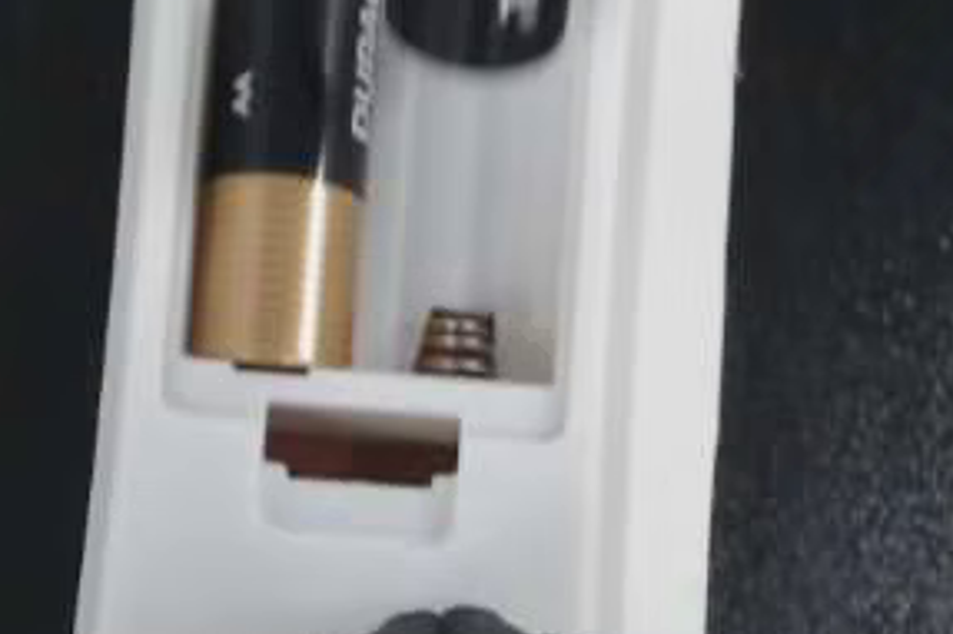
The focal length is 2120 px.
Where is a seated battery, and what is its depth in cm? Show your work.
Position in the image: (280, 114)
Opposite edges: (212, 68), (367, 82)
Span in the image = √((367 − 212)² + (82 − 68)²) = 156 px
Real span ≈ 1.4 cm
Distance = focal length × real span ÷ span in the image = 2120 × 1.4 ÷ 156 = 19.0 cm
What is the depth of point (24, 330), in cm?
22.6
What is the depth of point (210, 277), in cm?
19.1
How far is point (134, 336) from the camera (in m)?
0.191
